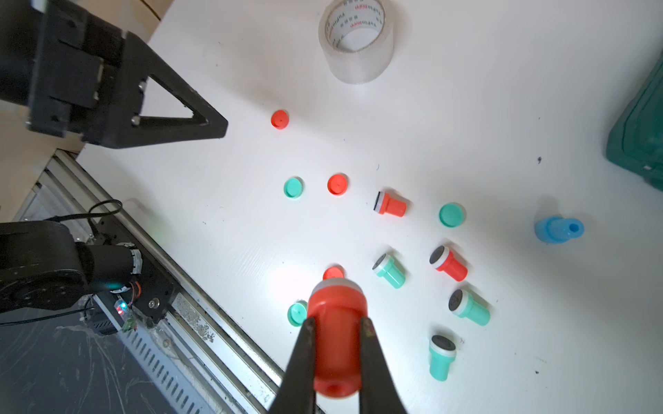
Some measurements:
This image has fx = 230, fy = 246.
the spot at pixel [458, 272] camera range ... 9.9 inches
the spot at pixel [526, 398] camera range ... 9.2 inches
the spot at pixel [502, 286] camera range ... 10.0 inches
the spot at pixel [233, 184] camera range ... 14.0 inches
